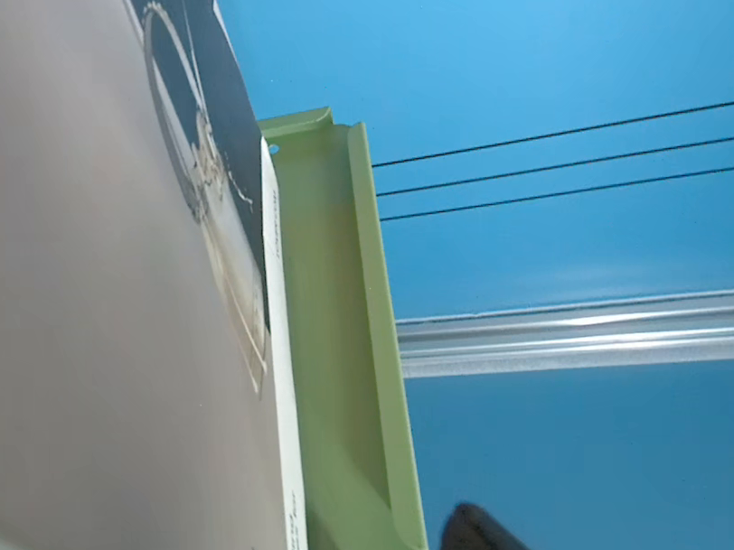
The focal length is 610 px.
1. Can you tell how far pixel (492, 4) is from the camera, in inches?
about 15.4 inches
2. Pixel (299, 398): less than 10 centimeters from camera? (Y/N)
N
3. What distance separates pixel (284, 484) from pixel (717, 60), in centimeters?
about 40.4 centimeters
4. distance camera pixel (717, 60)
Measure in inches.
about 18.1 inches
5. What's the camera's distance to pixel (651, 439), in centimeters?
about 69.1 centimeters
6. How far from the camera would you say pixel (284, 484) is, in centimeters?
about 18.2 centimeters
